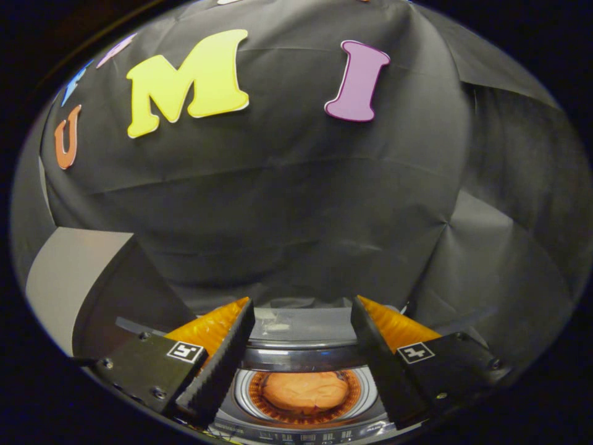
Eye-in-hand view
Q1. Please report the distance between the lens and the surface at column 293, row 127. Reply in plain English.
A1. 0.439 m from the camera.

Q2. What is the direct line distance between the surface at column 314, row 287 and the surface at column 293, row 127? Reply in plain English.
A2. Roughly 0.777 m.

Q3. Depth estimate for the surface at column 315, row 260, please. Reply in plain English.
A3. The surface at column 315, row 260 sits about 0.797 m away.

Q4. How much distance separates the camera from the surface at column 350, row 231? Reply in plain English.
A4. It's about 0.681 m away.

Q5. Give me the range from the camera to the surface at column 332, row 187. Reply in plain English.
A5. About 0.582 m.

